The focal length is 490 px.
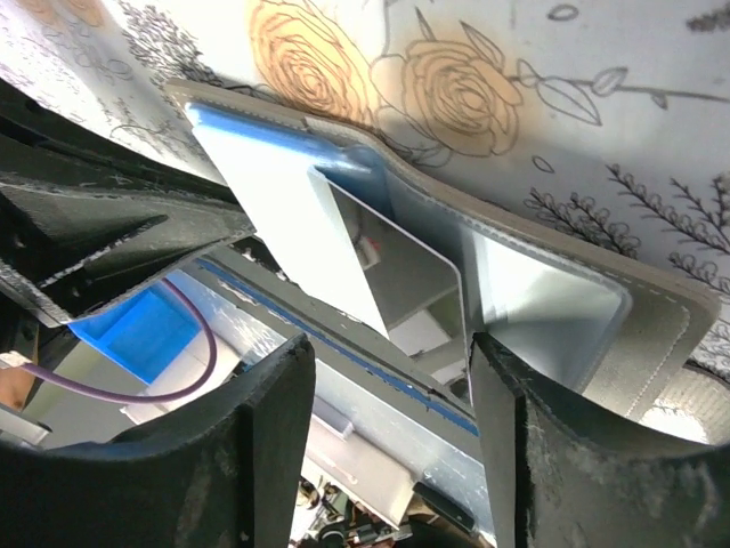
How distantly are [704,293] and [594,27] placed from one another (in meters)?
0.06

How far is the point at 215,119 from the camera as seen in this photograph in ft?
0.48

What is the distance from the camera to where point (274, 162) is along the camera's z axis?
0.465ft

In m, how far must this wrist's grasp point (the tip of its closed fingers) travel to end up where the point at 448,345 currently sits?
0.03

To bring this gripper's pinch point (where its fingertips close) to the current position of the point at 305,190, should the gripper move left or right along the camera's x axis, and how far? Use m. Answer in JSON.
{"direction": "left", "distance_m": 0.025}

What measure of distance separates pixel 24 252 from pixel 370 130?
131 mm

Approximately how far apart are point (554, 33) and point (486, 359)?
7.5 centimetres

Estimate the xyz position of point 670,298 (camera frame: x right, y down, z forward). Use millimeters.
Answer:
(59, 5, 92)

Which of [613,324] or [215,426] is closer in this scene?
[215,426]

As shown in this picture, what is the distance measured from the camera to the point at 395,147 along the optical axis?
12.0cm

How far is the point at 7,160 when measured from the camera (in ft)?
0.50

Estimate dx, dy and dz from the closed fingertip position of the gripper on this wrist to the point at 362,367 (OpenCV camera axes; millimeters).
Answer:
(-10, 37, 153)

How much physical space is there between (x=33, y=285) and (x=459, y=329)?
0.15 metres

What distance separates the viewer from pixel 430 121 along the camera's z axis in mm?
105

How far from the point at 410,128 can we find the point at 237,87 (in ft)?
0.20

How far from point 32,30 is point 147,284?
12.2 cm

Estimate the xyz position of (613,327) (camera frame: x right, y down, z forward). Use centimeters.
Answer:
(5.4, 1.2, 10.4)

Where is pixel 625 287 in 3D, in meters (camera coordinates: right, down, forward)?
(0.053, 0.003, 0.096)

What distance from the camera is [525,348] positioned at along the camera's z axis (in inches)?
5.28

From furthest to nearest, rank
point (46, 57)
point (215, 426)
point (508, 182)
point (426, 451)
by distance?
point (426, 451)
point (46, 57)
point (508, 182)
point (215, 426)

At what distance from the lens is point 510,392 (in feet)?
0.31

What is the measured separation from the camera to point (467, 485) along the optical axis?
41.3cm

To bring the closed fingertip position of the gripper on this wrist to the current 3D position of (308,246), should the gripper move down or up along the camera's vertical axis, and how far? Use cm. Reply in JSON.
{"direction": "up", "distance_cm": 3.0}

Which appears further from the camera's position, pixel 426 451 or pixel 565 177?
pixel 426 451

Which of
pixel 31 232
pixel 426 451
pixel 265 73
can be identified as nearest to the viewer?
pixel 265 73

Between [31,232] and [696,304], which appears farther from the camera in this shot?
[31,232]

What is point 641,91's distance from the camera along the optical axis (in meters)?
0.07
